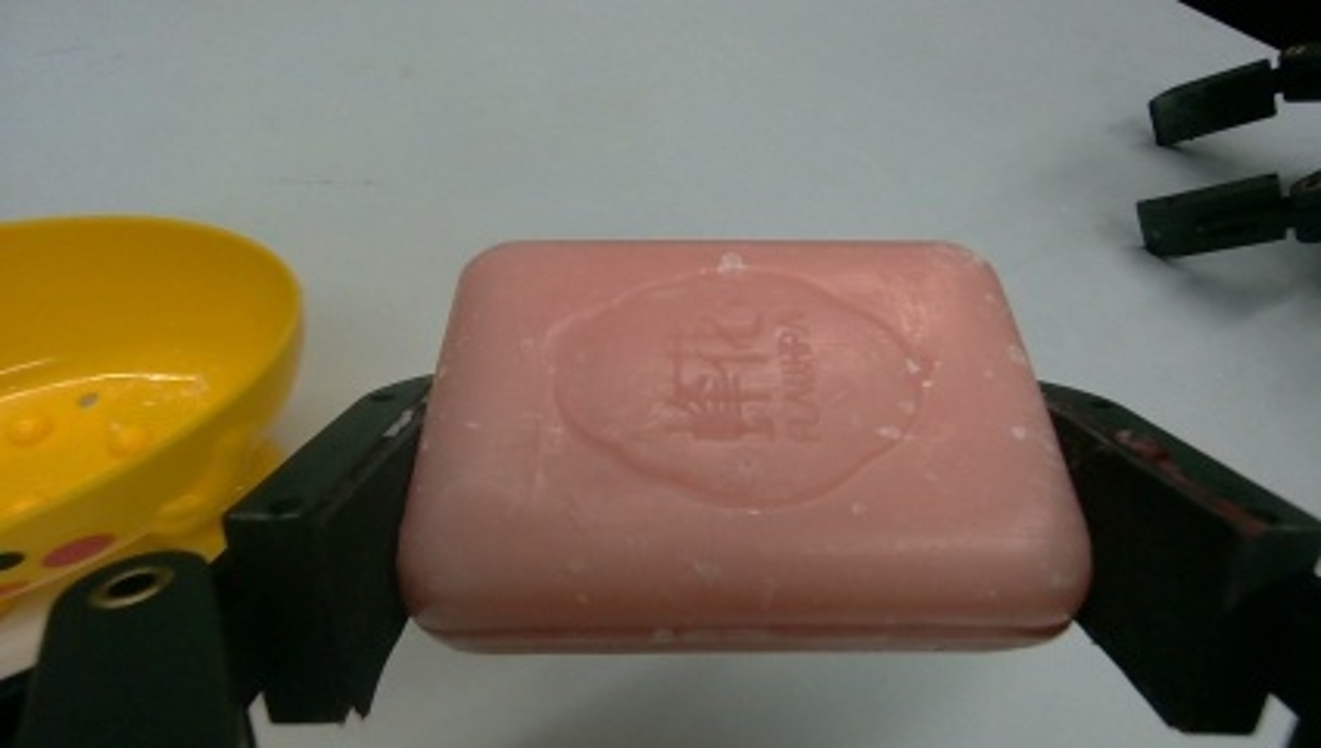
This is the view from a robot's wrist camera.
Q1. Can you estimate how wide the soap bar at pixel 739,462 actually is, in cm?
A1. 4.5 cm.

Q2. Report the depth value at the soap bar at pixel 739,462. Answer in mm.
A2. 67 mm.

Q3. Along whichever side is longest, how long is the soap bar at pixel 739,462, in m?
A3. 0.067 m.

